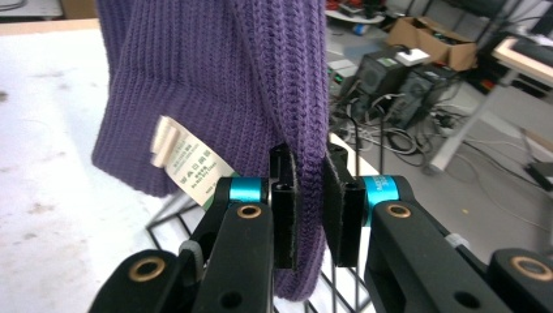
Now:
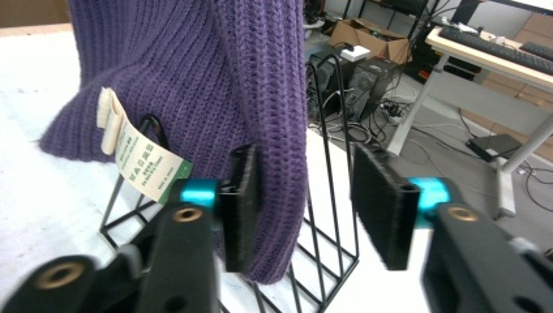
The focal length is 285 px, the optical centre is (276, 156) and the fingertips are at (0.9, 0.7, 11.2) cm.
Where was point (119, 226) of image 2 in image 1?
[161, 225]
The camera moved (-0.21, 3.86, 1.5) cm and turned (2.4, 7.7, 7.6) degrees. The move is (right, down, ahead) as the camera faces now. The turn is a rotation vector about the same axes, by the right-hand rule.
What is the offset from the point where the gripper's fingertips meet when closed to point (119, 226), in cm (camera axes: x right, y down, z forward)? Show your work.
Same point in image 1: (161, 225)
Lens distortion: small
Without the rotation = (161, 225) rotated by (-2.4, -7.7, -7.6) degrees = (124, 261)
Shift in y = 261 - 226 = 35 px
Pixels from centre = 261 - 156 = 105 px
Depth = (focal length × move down - pixels from centre × move ahead) / shift = (285 × 3.86 - 105 × 1.5) / 35 = (1100.1 - 157.5) / 35 = 942.6 / 35 = 26.9 cm
Right of the camera ≈ -15.0 cm
Down from the camera ≈ 6.7 cm
Offset = (right, down, depth) - fingertips = (-15.0, 6.7, 26.9) - (0.9, 0.7, 11.2) = (-15.9, 6.0, 15.7) cm
If I closed now, would that point be between the fingertips? no
